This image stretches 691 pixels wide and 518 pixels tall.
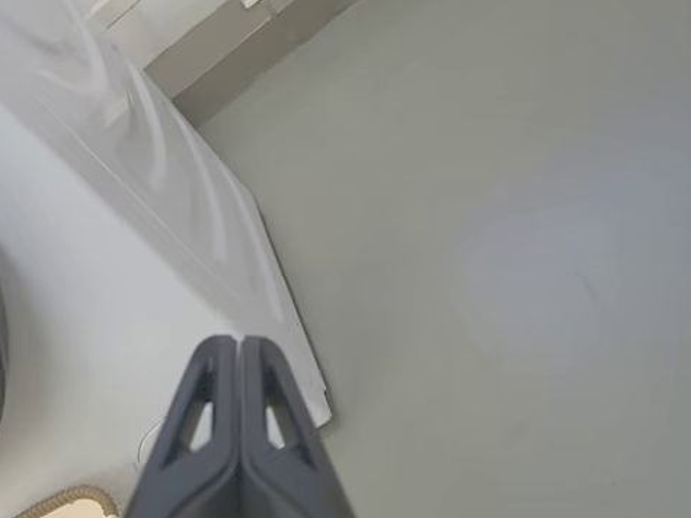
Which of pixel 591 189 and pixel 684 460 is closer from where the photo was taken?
pixel 684 460

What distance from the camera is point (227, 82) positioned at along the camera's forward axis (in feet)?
3.63

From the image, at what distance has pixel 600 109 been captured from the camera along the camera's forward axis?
0.70 meters

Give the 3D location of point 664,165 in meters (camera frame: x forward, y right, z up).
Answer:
(0.623, 0.252, 0.076)

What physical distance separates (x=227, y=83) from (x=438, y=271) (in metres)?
0.58

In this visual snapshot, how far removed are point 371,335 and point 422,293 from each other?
60mm

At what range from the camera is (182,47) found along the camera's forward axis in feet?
3.82

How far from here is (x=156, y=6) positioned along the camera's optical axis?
1.14 meters

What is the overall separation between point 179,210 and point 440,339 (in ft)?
0.81

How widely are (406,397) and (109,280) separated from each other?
0.27m

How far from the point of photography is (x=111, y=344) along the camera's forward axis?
0.50 m

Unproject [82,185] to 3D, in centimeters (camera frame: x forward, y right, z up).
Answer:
(42.8, -16.4, 4.6)

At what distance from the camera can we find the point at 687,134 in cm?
63.2

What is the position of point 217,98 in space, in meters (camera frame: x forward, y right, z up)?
(1.120, -0.203, 0.256)

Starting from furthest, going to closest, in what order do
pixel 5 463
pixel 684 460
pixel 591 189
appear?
pixel 591 189
pixel 5 463
pixel 684 460

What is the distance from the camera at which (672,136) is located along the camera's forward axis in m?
0.64

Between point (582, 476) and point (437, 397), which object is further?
point (437, 397)

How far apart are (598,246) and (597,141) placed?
0.12m

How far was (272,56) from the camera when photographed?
1.11 meters

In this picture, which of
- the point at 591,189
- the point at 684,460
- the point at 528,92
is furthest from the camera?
the point at 528,92

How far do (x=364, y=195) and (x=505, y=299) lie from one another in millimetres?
239

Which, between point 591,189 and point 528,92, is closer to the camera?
point 591,189

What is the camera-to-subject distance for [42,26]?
533 mm
